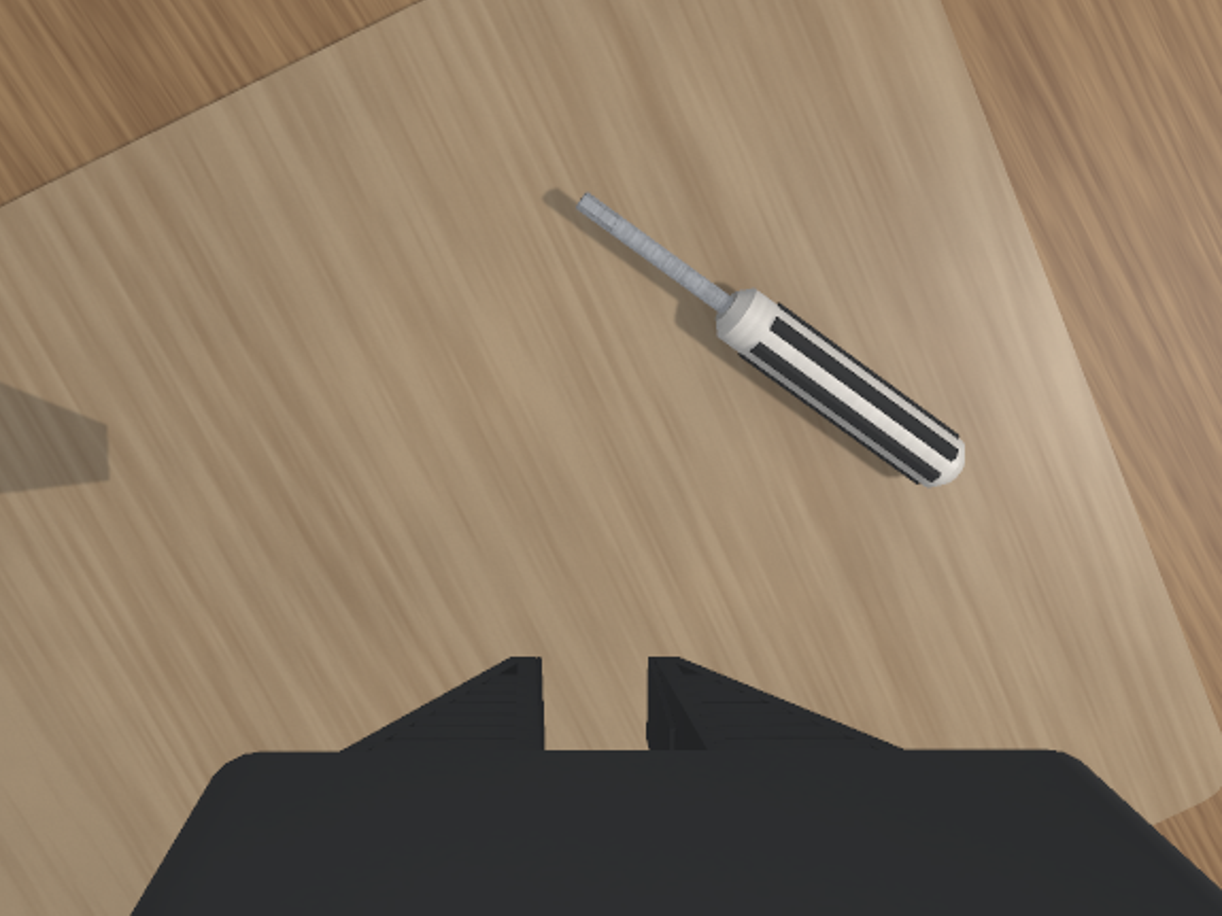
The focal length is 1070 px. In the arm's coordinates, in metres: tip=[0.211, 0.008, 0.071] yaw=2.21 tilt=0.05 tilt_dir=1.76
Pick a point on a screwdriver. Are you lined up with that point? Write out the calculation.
Screwdriver: pixel (810, 366)
Where the gripper would land: (541, 487)
Offset right in the image ≈ 0.063 m
Offset up in the image ≈ 0.033 m
Image right, in the arm's axes = (cos(yaw), sin(yaw)) = (cos(2.21), sin(2.21)) = (-0.597, 0.803)
Image up, in the arm's axes = (-sin(yaw), cos(yaw)) = (-0.803, -0.597)
Move = offset right × image right + offset up × image up = 0.063 × (-0.597, 0.803) + 0.033 × (-0.803, -0.597) = (-0.064, 0.031) m
Goal = tip + move = (0.211, 0.008) + (-0.064, 0.031) = (0.147, 0.039) m
Distance to move = √((-0.064)² + 0.031²) = 0.071 m
Lined up (within 0.02 m)? 0.071 ≥ 0.02, so no
